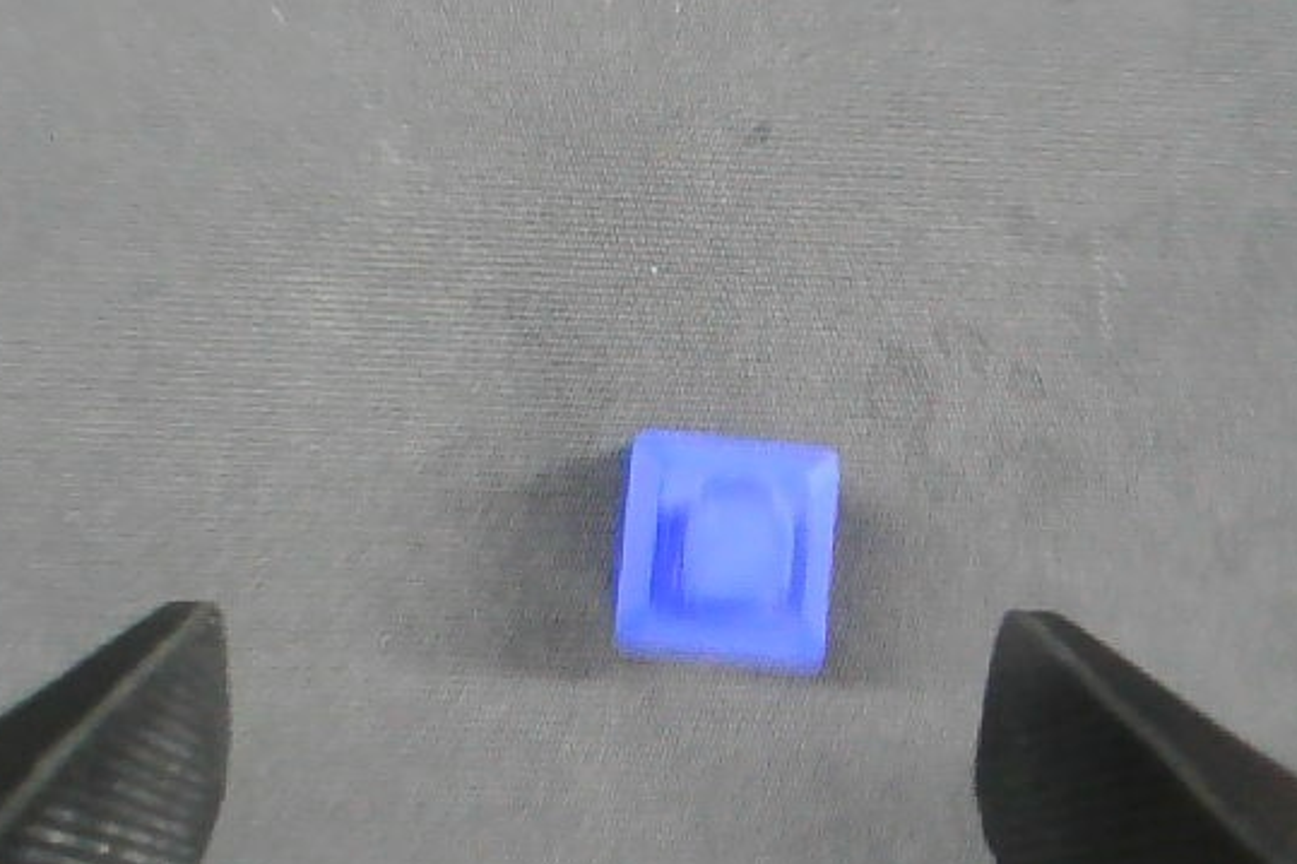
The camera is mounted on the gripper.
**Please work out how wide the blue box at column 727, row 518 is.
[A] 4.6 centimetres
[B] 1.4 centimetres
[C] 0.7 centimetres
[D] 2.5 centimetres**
A

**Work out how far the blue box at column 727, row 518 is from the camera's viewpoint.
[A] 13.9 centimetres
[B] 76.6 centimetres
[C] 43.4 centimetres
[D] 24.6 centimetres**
D

